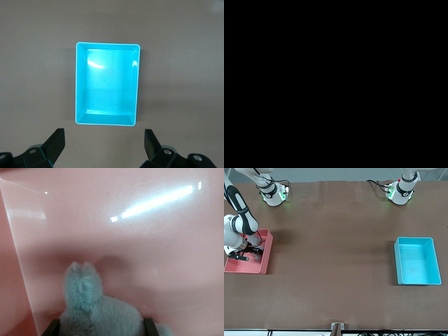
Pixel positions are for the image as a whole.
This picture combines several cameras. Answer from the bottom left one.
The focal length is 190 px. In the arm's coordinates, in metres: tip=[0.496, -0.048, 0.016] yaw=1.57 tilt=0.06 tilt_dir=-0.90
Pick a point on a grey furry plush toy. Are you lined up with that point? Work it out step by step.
Grey furry plush toy: pixel (98, 315)
Spot straight below the gripper: (102, 325)
Gap right in the image: about 0.001 m
Gap up in the image: about 0.023 m
Image right, in the arm's axes = (cos(yaw), sin(yaw)) = (cos(1.57), sin(1.57)) = (0.001, 1.000)
Image up, in the arm's axes = (-sin(yaw), cos(yaw)) = (-1.000, 0.001)
Move = gap right * image right + gap up * image up = 0.001 * (0.001, 1.000) + 0.023 * (-1.000, 0.001) = (-0.023, 0.001) m
New position = tip + move = (0.496, -0.048) + (-0.023, 0.001) = (0.473, -0.047) m
Length of the move = sqrt((-0.023)^2 + 0.001^2) = 0.023 m
Lined up (within 0.02 m)? 0.023 >= 0.02, so no
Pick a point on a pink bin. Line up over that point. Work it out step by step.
Pink bin: pixel (162, 237)
Spot straight below the gripper: (102, 325)
Gap right in the image: about 0.054 m
Gap up in the image: about 0.076 m
Image right, in the arm's axes = (cos(yaw), sin(yaw)) = (cos(1.57), sin(1.57)) = (0.001, 1.000)
Image up, in the arm's axes = (-sin(yaw), cos(yaw)) = (-1.000, 0.001)
Move = gap right * image right + gap up * image up = 0.054 * (0.001, 1.000) + 0.076 * (-1.000, 0.001) = (-0.076, 0.054) m
New position = tip + move = (0.496, -0.048) + (-0.076, 0.054) = (0.420, 0.006) m
Length of the move = sqrt((-0.076)^2 + 0.054^2) = 0.093 m
Lined up to begin with (within 0.02 m)? 0.093 >= 0.02, so no
